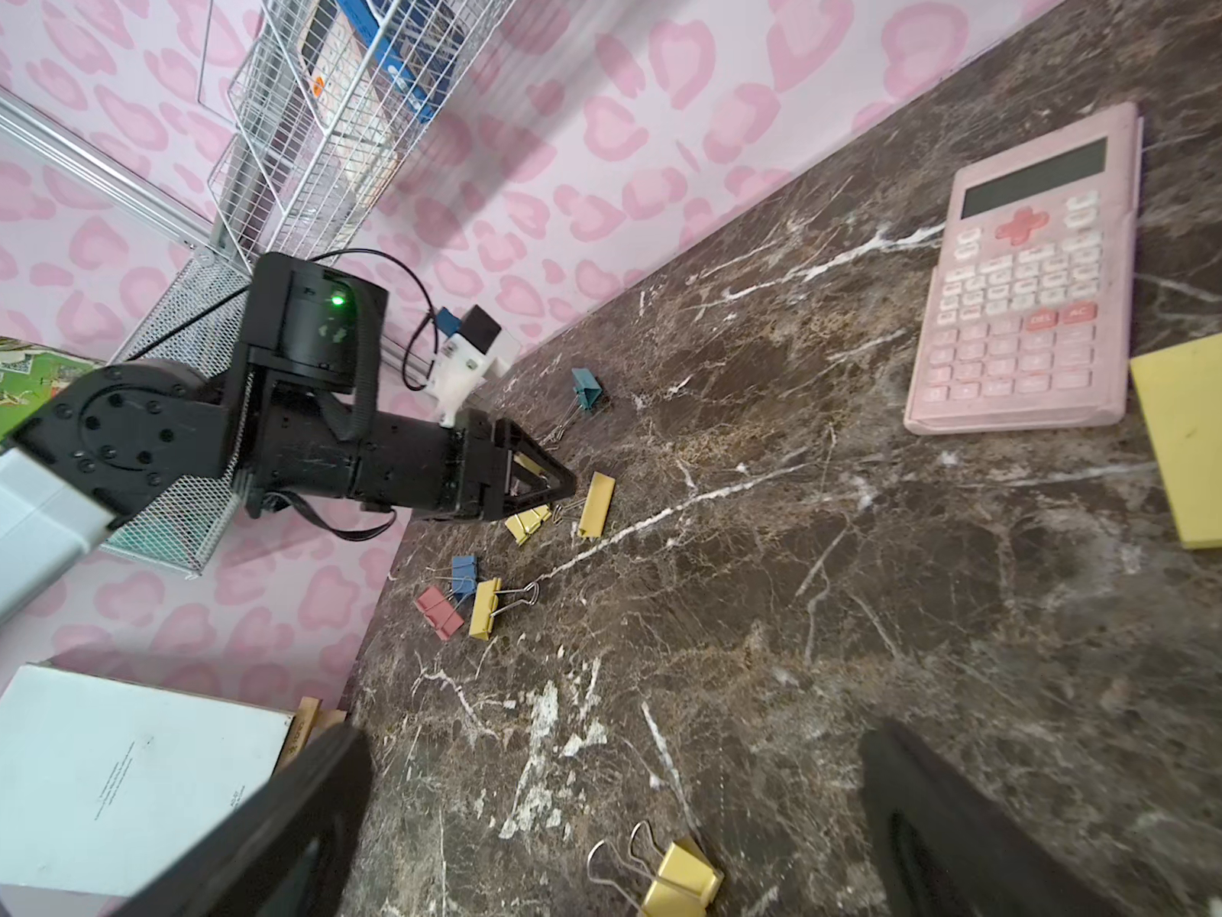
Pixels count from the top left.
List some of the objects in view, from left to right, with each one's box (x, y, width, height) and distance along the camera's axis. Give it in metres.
1. white wire basket: [209, 0, 303, 264], 0.443 m
2. red binder clip: [415, 586, 49, 55], 0.536 m
3. blue binder clip: [451, 556, 26, 43], 0.560 m
4. yellow sticky note: [469, 578, 32, 62], 0.497 m
5. yellow binder clip: [469, 578, 70, 62], 0.492 m
6. blue binder clip: [572, 368, 31, 43], 0.536 m
7. pink calculator: [904, 103, 238, 331], 0.240 m

